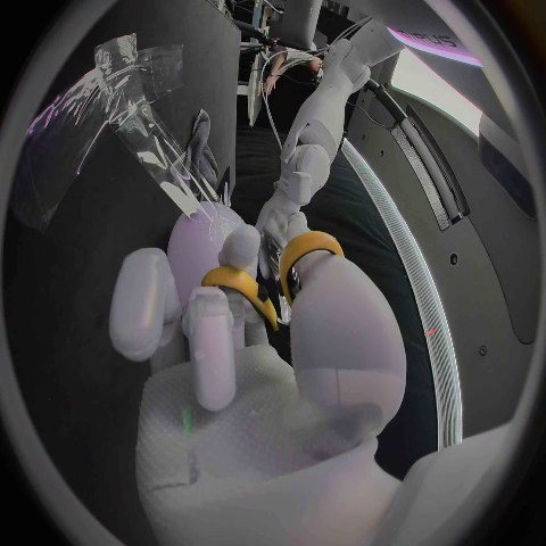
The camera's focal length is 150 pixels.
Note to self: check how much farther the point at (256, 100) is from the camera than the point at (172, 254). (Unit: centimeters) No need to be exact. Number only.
104
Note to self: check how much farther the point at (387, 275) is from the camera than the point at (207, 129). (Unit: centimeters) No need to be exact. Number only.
86
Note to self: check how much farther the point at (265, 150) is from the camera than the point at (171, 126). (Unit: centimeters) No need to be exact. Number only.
158
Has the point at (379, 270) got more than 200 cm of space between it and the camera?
no
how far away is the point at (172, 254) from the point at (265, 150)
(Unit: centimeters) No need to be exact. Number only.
200
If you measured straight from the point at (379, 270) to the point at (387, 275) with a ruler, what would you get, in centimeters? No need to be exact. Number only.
10
